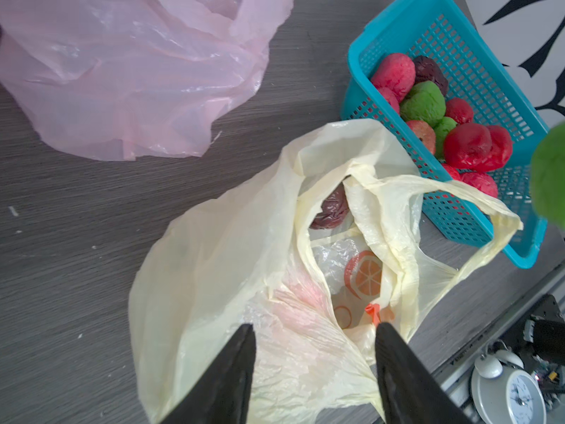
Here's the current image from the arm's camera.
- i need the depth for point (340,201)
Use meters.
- 0.262 m.
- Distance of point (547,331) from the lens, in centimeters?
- 34.5 cm.
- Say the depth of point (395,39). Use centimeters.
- 34.7 cm.
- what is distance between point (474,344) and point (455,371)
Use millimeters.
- 56 mm.
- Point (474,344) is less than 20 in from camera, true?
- Yes.
